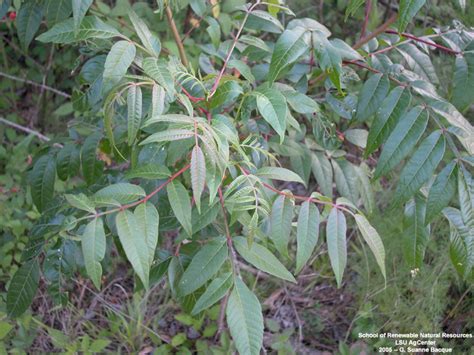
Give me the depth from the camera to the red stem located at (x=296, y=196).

The camera is 27.2 inches from the red stem located at (x=296, y=196).

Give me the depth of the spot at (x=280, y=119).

The camera is 25.8 inches from the spot at (x=280, y=119).

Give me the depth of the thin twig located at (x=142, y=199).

The camera is 26.3 inches from the thin twig located at (x=142, y=199).

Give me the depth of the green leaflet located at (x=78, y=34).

The camera is 26.5 inches from the green leaflet located at (x=78, y=34).

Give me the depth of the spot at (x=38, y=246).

The camera is 30.5 inches from the spot at (x=38, y=246).

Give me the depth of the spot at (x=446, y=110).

The camera is 28.4 inches from the spot at (x=446, y=110).

